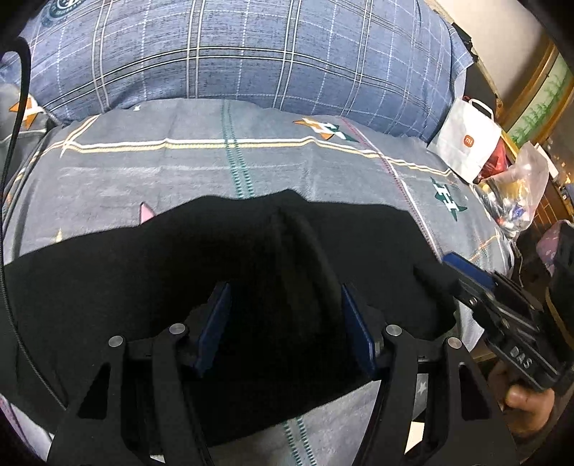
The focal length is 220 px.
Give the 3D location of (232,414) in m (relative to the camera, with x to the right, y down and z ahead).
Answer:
(-0.028, 0.099, 0.089)

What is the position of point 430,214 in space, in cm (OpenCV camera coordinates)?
(22.2, -3.1, 28.2)

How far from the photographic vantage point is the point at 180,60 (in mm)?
227

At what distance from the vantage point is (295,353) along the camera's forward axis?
11.1 centimetres

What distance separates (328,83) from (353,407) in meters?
0.480

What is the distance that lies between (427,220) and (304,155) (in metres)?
0.197

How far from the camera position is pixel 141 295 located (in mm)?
97

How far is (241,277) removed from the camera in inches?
4.77

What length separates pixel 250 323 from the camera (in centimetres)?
11.2

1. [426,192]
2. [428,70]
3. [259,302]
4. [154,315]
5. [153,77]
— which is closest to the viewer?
[154,315]

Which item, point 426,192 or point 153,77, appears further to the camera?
point 426,192

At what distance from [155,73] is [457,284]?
0.434 metres

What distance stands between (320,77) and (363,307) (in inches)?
15.96

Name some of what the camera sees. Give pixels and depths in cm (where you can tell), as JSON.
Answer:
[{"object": "white paper bag", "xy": [466, 143]}, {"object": "clear plastic bag", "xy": [516, 194]}, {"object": "grey patterned bed sheet", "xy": [251, 161], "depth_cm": 21.7}]

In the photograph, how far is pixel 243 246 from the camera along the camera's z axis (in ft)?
0.426

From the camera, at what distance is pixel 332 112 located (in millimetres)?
406

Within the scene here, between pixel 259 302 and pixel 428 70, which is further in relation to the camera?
pixel 428 70

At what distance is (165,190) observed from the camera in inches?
6.52
